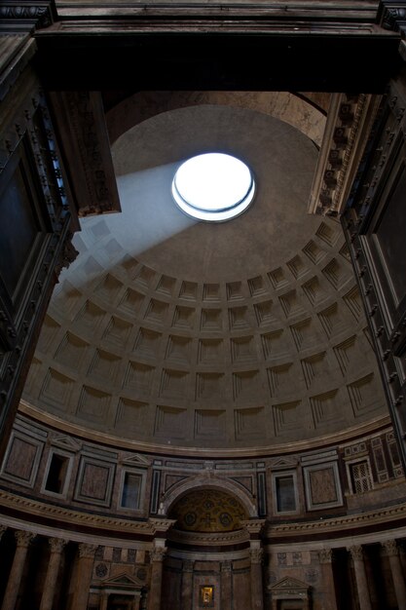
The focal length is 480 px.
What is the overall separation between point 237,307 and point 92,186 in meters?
13.5

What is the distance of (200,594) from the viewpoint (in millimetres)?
18531

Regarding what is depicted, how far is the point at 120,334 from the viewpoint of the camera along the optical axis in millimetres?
21344

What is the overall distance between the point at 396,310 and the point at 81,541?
15.2m

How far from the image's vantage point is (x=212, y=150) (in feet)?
59.9

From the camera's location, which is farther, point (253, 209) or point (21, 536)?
point (253, 209)

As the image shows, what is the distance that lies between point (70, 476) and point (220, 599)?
7.47m

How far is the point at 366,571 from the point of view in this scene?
1617 centimetres

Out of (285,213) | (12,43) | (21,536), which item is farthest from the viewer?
(285,213)

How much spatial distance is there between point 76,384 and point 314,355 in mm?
10176

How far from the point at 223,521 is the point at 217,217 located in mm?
12951

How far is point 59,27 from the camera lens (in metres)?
6.64

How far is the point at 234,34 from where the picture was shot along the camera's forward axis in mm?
6531

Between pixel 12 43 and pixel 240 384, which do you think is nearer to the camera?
pixel 12 43

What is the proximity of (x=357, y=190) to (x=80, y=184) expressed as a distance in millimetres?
4988

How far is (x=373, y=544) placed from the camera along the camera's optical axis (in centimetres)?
1622

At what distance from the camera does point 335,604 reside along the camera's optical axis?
1598 centimetres

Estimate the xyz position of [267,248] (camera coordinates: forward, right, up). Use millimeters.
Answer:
(20531, 2763, 2408)

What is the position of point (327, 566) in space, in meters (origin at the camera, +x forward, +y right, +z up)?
(16.80, 4.38, -9.20)

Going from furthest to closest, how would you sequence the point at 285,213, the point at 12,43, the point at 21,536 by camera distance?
the point at 285,213 > the point at 21,536 > the point at 12,43

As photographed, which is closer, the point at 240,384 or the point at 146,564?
the point at 146,564

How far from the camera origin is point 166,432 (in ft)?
69.5

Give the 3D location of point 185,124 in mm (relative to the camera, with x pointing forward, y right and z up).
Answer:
(17047, -626, 6449)
